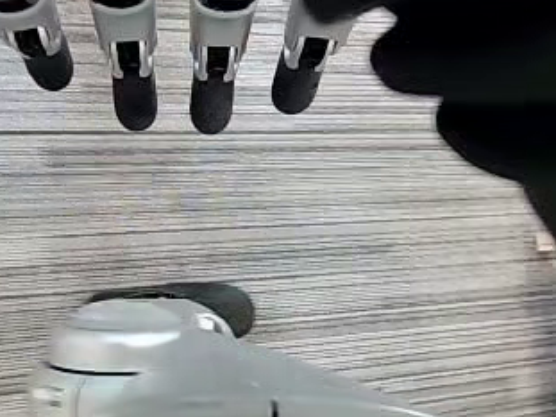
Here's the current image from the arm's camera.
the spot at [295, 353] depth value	604 mm
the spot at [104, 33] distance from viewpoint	141 mm
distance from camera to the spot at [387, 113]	685 mm
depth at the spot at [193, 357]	225 mm
